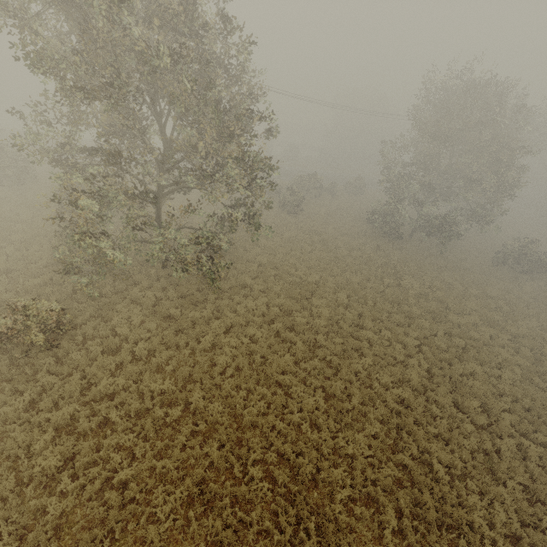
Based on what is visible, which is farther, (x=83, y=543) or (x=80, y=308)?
(x=80, y=308)

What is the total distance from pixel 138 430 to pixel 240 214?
10.1m

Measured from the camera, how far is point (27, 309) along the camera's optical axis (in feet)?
32.5

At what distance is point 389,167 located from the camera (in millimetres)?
29578

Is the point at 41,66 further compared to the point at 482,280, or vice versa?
the point at 482,280

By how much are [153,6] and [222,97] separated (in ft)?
14.0

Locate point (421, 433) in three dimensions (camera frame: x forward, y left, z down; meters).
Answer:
(10.30, -5.59, 6.04)

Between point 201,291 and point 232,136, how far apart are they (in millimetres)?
8452

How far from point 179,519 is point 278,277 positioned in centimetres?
1304

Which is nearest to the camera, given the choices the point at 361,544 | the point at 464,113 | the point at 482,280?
the point at 361,544

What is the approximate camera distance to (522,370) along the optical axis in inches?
595

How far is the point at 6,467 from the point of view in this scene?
25.6 ft

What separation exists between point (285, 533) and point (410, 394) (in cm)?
725

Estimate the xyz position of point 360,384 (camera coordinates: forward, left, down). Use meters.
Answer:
(12.55, -3.98, 5.08)

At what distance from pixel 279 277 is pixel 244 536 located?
1301 cm

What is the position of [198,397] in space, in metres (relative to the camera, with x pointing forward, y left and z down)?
(10.43, 2.85, 4.71)

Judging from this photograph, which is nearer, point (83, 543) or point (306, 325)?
point (83, 543)

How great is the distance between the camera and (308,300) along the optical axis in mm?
17188

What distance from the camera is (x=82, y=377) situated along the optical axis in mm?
10438

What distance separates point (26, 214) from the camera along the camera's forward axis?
18547mm

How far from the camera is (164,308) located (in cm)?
1352

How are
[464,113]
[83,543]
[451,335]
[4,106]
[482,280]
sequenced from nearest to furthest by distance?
[83,543] → [451,335] → [464,113] → [482,280] → [4,106]
